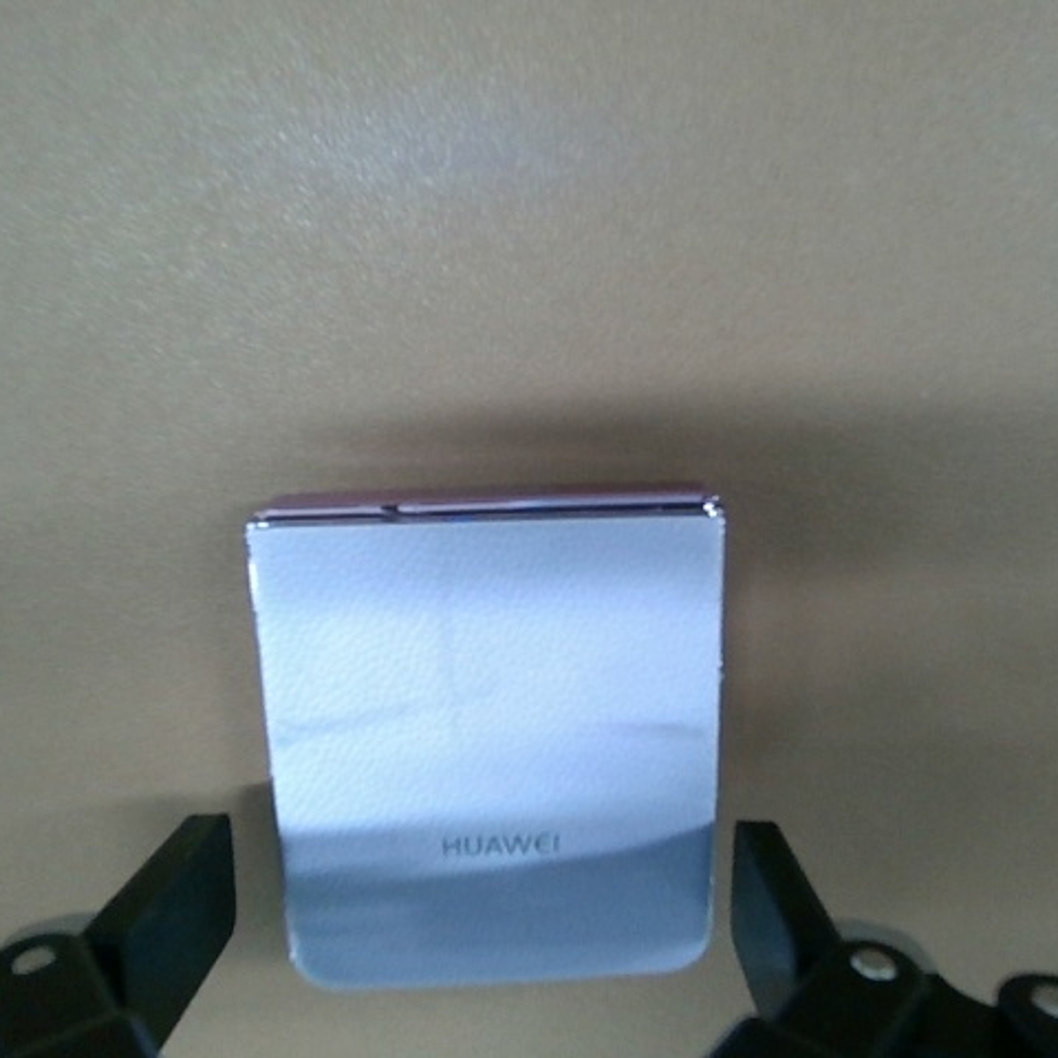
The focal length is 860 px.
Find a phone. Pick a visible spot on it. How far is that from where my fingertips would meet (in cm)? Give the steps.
Where the fingertips would meet: pixel (491, 843), depth ≈ 16.4 cm
Phone: pixel (490, 660), depth ≈ 13.4 cm
Ahead = object depth - fingertip depth = 13.4 - 16.4 = -3.0 cm
Right of the fingertips ≈ 0.2 cm
Down from the fingertips ≈ -4.0 cm
Total distance = √(ahead² + right² + down²) = √((-3.0)² + 0.2² + (-4.0)²) = 5.0 cm
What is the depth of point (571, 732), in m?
0.137
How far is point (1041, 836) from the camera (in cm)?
16.2
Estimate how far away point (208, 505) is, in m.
0.146
